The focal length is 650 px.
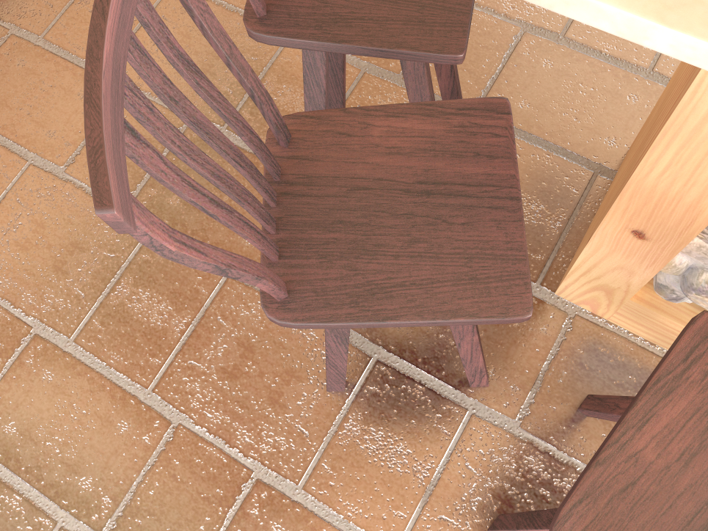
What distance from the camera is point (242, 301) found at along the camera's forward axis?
194 centimetres

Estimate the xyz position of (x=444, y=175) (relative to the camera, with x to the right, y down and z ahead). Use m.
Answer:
(0.15, -0.15, 1.07)

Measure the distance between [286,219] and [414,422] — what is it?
909 mm

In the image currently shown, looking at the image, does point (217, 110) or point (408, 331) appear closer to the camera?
point (217, 110)

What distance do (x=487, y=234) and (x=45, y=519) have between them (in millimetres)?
1499

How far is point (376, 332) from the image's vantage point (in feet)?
6.14

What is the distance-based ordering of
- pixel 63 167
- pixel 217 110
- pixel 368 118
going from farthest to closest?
pixel 63 167 > pixel 368 118 > pixel 217 110

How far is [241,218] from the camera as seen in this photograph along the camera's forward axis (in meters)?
0.92

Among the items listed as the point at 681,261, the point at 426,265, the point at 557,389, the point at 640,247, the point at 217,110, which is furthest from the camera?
the point at 557,389

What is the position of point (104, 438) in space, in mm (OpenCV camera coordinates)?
(-704, 490, 1847)

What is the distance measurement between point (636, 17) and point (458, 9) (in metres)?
0.56

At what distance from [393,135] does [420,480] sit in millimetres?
1012

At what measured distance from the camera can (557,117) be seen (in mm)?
2037

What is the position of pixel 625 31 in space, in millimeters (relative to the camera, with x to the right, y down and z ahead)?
(289, -250, 689)

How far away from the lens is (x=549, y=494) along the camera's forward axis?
1683mm

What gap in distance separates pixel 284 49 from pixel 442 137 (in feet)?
4.30

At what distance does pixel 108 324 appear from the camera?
1961 millimetres

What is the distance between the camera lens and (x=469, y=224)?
104 centimetres

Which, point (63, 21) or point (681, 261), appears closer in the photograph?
point (681, 261)

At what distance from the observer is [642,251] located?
1.38 m

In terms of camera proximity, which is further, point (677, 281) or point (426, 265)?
point (677, 281)

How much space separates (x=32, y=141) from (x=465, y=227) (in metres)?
1.76

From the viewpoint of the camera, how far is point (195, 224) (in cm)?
204
